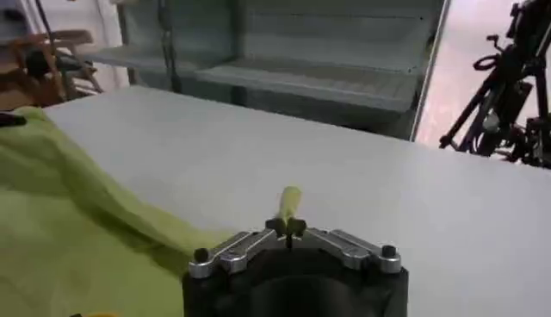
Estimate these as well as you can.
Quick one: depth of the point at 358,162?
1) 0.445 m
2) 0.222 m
1)
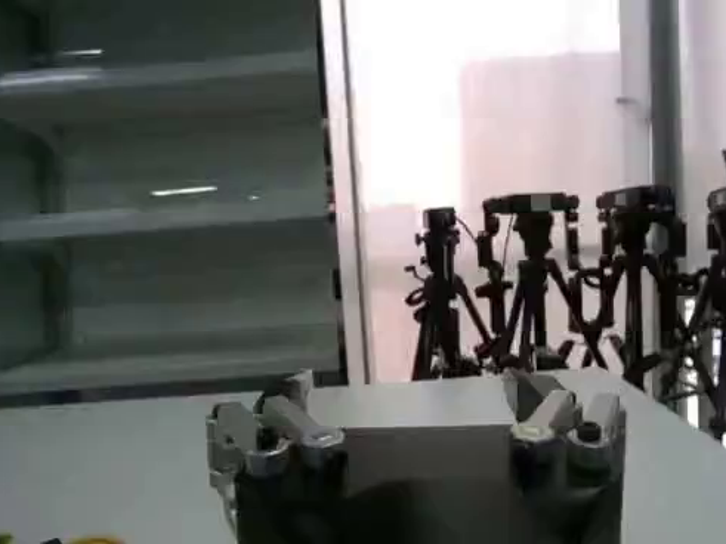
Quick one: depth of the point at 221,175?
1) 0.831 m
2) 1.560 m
2)
